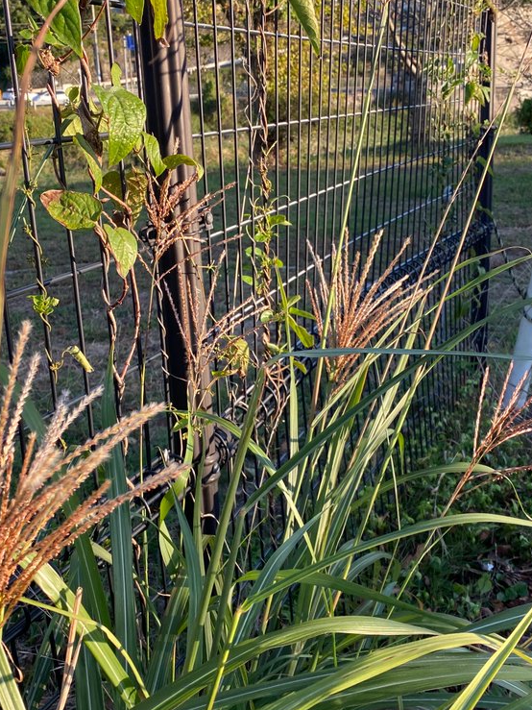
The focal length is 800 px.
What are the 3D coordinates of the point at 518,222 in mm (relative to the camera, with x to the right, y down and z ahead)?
(2333, -1220, 7569)

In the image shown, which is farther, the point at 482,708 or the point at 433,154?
the point at 433,154

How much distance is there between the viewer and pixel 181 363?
1.64 metres

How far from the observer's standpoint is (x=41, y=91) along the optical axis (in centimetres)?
148

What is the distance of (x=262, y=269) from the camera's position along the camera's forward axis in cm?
179

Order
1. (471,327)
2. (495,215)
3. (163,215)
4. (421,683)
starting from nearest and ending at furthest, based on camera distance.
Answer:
1. (421,683)
2. (471,327)
3. (163,215)
4. (495,215)

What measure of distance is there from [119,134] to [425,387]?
230cm

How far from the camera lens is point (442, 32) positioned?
12.4 feet

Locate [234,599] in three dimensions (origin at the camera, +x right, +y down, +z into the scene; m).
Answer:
(-0.07, 0.51, 1.64)

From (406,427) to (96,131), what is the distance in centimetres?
201

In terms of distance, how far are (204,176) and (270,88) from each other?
0.72 metres

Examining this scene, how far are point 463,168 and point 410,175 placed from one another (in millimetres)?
829

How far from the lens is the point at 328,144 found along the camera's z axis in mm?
2301

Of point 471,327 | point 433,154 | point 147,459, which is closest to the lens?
point 471,327

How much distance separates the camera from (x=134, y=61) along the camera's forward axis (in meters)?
1.59

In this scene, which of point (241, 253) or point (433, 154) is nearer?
point (241, 253)

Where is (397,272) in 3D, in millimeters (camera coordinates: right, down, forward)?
(497, -311, 3079)

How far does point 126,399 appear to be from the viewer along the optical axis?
3.70 metres

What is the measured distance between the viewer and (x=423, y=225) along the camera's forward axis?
3.81 meters

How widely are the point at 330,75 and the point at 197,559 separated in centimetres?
163

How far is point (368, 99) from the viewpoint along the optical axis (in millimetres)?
1458

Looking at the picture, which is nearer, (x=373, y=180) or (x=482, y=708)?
(x=482, y=708)

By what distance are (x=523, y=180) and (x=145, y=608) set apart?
9543mm
